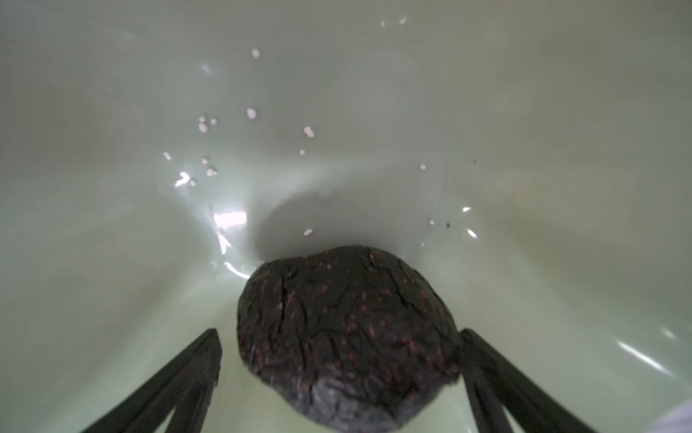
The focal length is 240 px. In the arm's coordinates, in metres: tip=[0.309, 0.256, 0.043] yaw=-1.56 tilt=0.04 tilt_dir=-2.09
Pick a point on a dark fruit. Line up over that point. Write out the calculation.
Dark fruit: at (345, 329)
Spot straight below the gripper: (332, 285)
Error right in the image ≈ 0.003 m
Error up in the image ≈ 0.020 m (measured parallel to the ground, though from here the point appears below the landing spot)
Image right, in the arm's axes = (cos(yaw), sin(yaw)) = (cos(-1.56), sin(-1.56)) = (0.011, -1.000)
Image up, in the arm's axes = (-sin(yaw), cos(yaw)) = (1.000, 0.011)
Move = error right × image right + error up × image up = 0.003 × (0.011, -1.000) + 0.020 × (1.000, 0.011) = (0.020, -0.003) m
Goal = tip + move = (0.309, 0.256) + (0.020, -0.003) = (0.329, 0.253) m
Distance to move = √(0.020² + (-0.003)²) = 0.02022 m
Lined up before moving (within 0.02 m)? 0.02022 ≥ 0.02, so no
